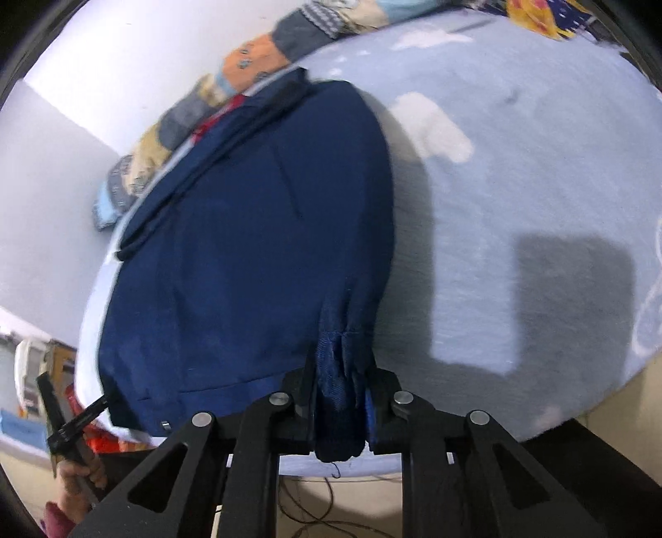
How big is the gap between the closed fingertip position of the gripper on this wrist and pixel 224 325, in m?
0.086

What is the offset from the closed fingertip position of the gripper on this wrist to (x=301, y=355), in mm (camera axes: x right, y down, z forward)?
(-19, 2, 4)

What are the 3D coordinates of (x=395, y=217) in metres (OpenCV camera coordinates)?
(0.032, -0.035, 0.130)

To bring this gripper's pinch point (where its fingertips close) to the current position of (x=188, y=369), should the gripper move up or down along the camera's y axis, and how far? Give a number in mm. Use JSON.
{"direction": "down", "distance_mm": 31}

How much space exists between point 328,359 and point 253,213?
5.61 inches

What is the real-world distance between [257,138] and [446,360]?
283mm

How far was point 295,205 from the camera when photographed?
17.0cm

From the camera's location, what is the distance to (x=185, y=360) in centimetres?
17.5

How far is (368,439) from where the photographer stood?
0.069 metres

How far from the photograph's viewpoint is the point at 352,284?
0.384 ft

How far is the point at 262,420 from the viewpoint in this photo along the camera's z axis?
6.7 cm

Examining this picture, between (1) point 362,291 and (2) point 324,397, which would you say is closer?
(2) point 324,397

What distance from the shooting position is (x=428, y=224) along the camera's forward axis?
119mm

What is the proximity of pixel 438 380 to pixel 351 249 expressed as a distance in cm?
7.3

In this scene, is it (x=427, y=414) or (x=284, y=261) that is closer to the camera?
(x=427, y=414)

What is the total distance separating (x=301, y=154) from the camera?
0.189 metres

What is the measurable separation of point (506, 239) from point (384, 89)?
195 millimetres

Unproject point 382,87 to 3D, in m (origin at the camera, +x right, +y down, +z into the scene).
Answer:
(0.046, -0.192, 0.194)

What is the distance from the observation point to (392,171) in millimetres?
144

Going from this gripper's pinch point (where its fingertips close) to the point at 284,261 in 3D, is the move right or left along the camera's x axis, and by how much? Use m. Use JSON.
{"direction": "left", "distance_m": 0.032}

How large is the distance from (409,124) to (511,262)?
0.125 m

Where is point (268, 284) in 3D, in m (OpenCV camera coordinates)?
(-0.042, 0.000, 0.156)

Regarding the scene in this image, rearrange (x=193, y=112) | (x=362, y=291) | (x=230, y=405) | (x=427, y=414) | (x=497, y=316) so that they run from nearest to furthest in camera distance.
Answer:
(x=427, y=414) → (x=497, y=316) → (x=362, y=291) → (x=230, y=405) → (x=193, y=112)

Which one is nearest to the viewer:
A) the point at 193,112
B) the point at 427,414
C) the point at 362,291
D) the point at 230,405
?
the point at 427,414

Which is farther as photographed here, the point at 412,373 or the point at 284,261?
the point at 284,261

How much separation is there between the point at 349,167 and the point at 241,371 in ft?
0.477

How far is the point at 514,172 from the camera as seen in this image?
104 mm
